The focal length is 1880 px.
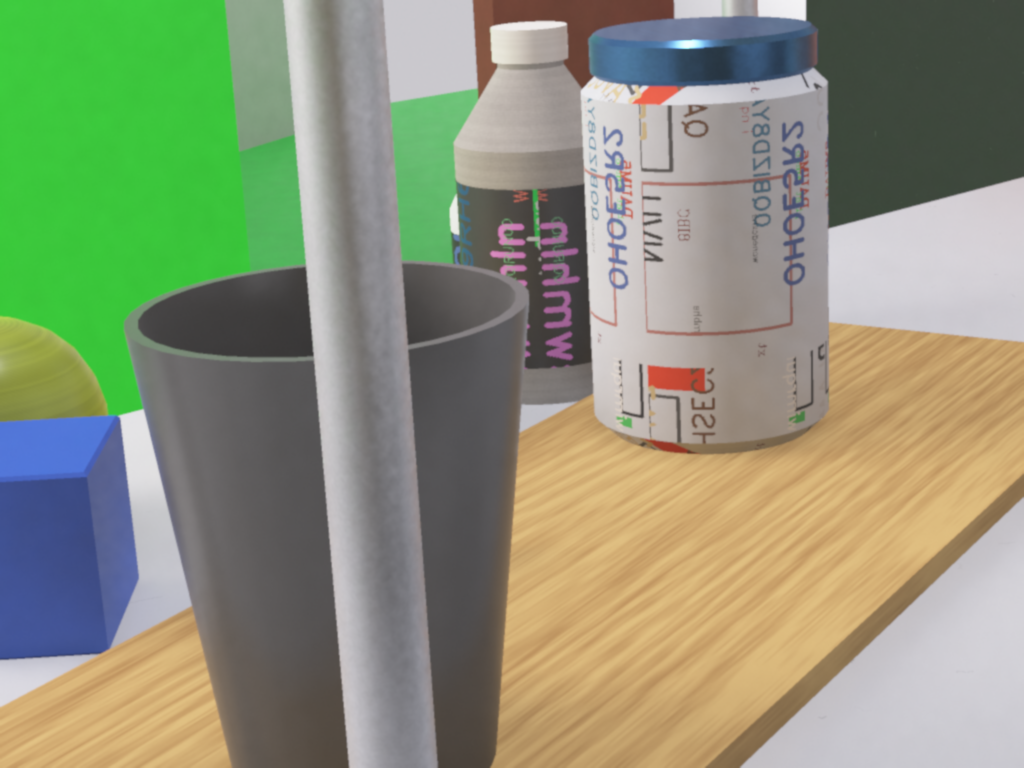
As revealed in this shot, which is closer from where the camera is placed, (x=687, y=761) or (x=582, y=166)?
(x=687, y=761)

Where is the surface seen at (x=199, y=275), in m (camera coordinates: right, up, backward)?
(-0.332, 0.115, -2.001)

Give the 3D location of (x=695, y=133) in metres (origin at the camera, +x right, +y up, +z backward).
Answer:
(0.060, 0.082, -0.617)

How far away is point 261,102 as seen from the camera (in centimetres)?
544.8

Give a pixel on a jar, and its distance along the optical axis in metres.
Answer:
[707,232], 0.626 metres

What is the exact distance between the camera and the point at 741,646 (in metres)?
0.50

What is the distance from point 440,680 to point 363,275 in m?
0.14

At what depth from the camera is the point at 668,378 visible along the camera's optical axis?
0.64 metres

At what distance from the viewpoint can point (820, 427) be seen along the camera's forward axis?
67.6 cm

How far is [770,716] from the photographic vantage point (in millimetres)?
468

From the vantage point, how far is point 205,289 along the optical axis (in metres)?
0.45

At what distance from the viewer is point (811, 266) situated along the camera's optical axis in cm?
64.5

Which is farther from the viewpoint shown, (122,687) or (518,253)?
(518,253)

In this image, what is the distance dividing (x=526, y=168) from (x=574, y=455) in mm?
125

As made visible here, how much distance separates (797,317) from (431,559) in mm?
273

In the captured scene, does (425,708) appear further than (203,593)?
No

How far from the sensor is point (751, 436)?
0.65 metres

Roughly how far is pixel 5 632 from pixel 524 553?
6.07 inches

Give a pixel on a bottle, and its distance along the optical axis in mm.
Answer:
(532, 202), 726 mm
